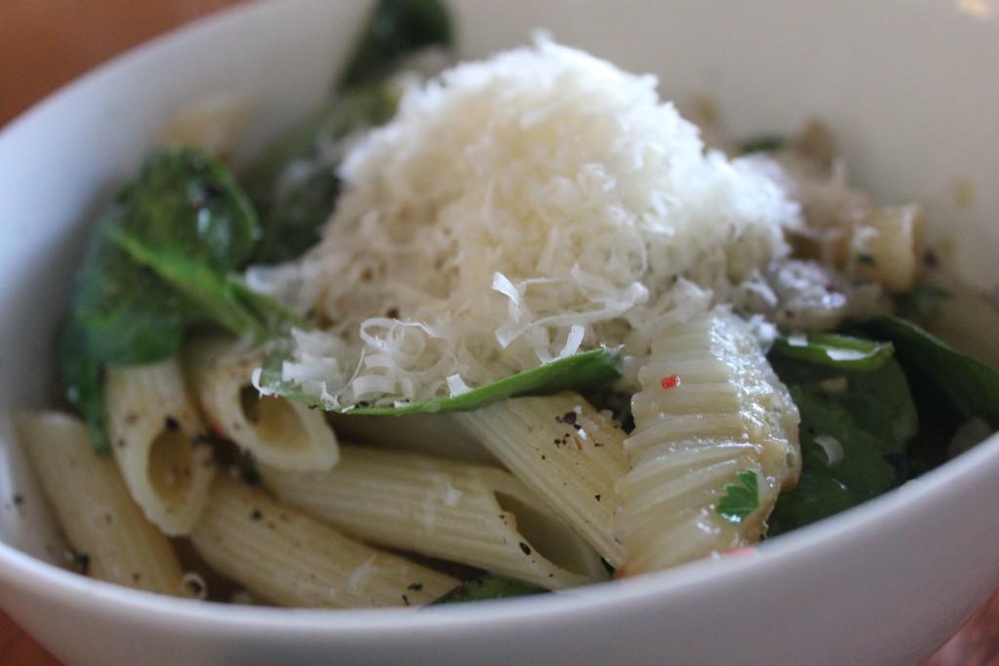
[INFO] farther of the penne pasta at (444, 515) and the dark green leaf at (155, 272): the dark green leaf
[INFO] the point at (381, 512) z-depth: 17.2 centimeters
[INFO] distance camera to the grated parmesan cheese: 17.6 centimeters
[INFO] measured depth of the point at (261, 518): 18.1 centimeters
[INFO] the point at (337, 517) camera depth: 17.7 centimeters
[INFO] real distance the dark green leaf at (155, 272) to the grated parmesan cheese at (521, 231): 6.1 centimeters
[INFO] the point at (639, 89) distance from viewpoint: 18.4 centimeters
